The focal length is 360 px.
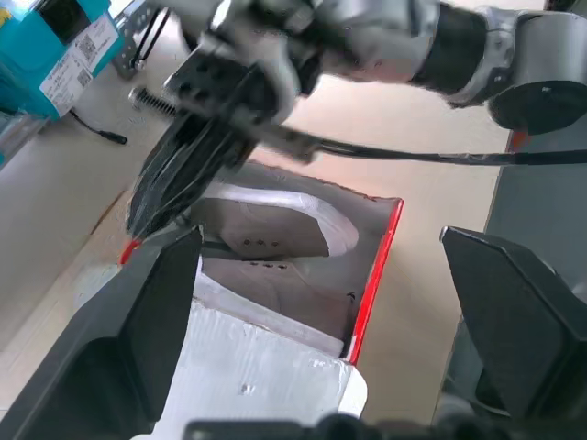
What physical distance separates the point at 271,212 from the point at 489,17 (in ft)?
0.70

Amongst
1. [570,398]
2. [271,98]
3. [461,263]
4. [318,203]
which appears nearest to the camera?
[570,398]

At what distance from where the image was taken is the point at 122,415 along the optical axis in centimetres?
6.7

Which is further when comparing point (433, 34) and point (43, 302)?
point (43, 302)

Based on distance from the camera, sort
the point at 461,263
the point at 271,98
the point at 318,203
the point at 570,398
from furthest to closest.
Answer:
the point at 318,203 → the point at 271,98 → the point at 461,263 → the point at 570,398

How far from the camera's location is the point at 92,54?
37.9 cm

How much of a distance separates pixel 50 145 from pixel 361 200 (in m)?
0.39

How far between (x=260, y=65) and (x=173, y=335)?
5.97 inches

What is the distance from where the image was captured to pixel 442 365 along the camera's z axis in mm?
329

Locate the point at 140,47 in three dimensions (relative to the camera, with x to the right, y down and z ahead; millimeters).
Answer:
(-195, -228, 465)

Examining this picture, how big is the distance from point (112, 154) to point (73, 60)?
113 millimetres

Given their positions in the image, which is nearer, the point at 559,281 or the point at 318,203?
the point at 559,281

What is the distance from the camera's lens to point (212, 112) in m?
0.19

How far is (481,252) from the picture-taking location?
0.09 meters

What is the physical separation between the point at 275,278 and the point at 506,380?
243 mm

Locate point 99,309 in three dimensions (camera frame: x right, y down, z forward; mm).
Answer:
(-35, 16, 65)

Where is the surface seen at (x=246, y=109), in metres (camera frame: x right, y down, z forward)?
(-0.023, -0.059, 0.190)

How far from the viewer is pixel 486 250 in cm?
8.3

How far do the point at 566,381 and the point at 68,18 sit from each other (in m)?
0.44

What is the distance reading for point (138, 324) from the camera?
0.215 feet

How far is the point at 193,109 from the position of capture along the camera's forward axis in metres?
0.19

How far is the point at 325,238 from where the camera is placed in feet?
1.03
